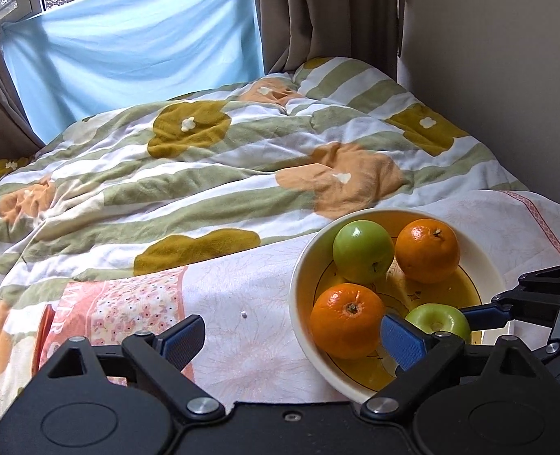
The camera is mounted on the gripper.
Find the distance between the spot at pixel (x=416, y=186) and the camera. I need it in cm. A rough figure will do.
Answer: 63 centimetres
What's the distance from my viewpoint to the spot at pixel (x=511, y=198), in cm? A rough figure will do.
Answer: 34 centimetres
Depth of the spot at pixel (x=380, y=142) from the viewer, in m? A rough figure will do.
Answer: 0.71 metres
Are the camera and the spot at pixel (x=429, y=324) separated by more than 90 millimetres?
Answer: Yes
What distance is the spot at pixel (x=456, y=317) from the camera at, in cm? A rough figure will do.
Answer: 16 centimetres
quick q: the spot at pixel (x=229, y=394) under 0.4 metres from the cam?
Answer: Yes
